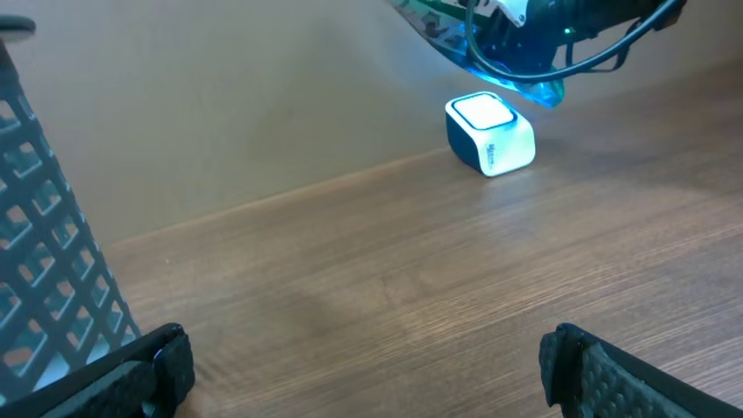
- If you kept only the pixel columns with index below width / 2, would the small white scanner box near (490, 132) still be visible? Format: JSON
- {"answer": "no"}
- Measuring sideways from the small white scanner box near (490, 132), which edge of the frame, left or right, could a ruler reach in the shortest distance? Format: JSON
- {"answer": "right"}
